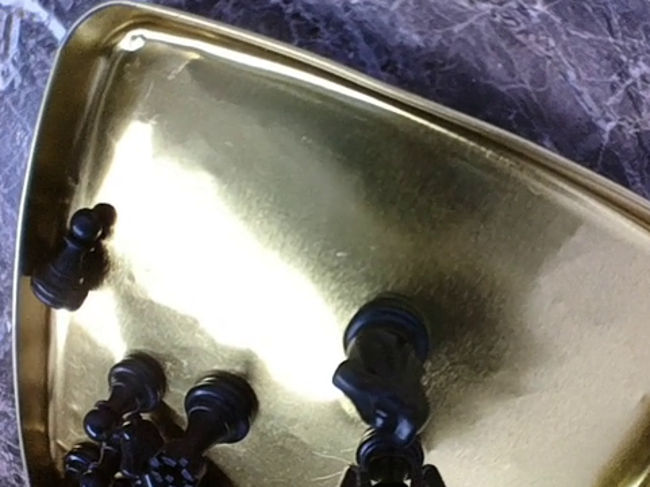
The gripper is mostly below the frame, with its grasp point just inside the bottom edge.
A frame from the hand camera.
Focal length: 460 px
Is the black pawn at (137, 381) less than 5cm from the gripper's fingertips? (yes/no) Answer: no
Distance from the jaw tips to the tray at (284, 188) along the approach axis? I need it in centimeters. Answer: about 2.5cm
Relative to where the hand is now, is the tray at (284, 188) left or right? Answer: left
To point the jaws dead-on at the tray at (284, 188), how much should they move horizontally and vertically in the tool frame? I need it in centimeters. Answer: left 2.1cm and up 5.9cm
